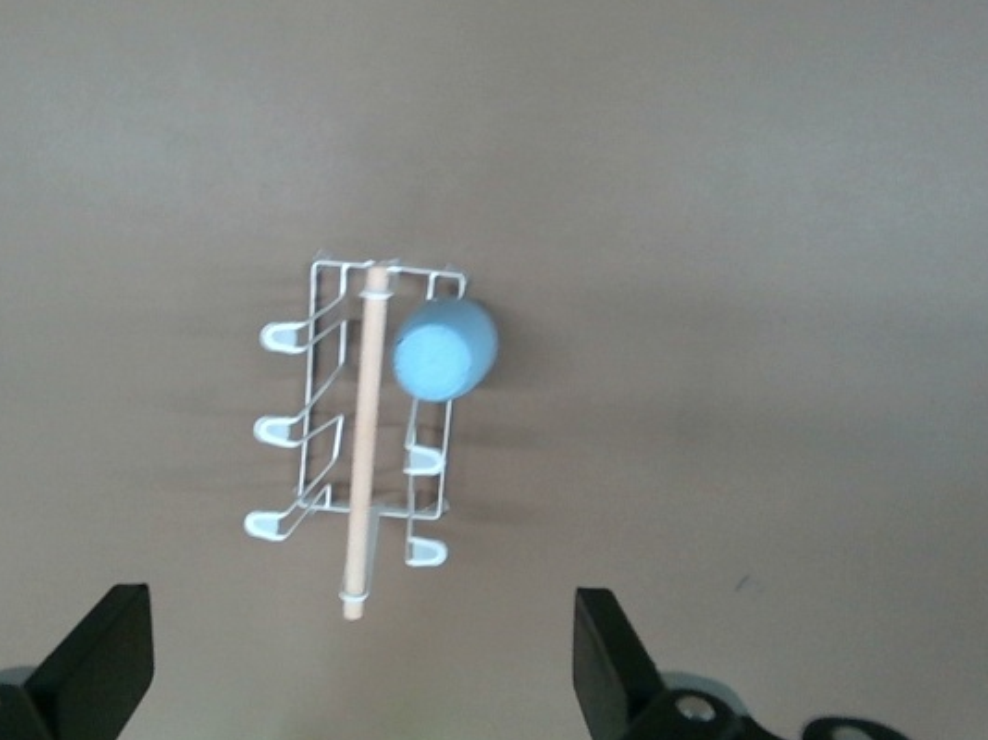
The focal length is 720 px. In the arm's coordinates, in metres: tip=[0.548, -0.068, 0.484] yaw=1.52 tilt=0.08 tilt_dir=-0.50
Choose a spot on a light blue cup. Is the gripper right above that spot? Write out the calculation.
Light blue cup: at (444, 350)
Going straight down, the gripper lands at: (409, 372)
Error right in the image ≈ 0.024 m
Error up in the image ≈ 0.015 m
Image right, in the arm's axes = (cos(yaw), sin(yaw)) = (cos(1.52), sin(1.52)) = (0.051, 0.999)
Image up, in the arm's axes = (-sin(yaw), cos(yaw)) = (-0.999, 0.051)
Move = error right · image right + error up · image up = 0.024 · (0.051, 0.999) + 0.015 · (-0.999, 0.051) = (-0.014, 0.025) m
Goal = tip + move = (0.548, -0.068) + (-0.014, 0.025) = (0.534, -0.043) m
Length of the move = √((-0.014)² + 0.025²) = 0.029 m
Lined up (within 0.02 m)? 0.029 ≥ 0.02, so no
